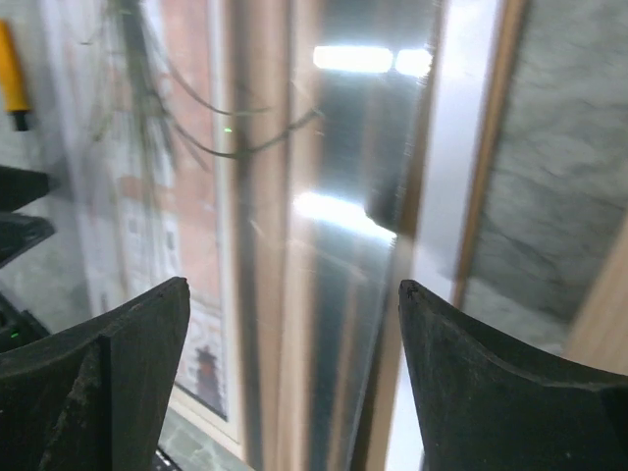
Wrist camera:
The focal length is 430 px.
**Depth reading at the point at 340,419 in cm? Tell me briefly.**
Estimated at 21.9 centimetres.

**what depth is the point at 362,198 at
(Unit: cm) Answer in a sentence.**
Its depth is about 17.5 centimetres.

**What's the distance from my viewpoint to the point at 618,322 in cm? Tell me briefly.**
13.4 centimetres or so.

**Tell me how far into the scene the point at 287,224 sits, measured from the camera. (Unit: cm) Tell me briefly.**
About 20.4 centimetres.

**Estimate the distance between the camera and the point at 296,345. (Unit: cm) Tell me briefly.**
22.3 centimetres, roughly.

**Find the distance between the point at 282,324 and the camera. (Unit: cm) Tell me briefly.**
Estimated at 22.6 centimetres.

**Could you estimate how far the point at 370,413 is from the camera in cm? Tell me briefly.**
20.5 centimetres or so.

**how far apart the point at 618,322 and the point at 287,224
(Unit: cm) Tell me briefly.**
Roughly 13.3 centimetres.

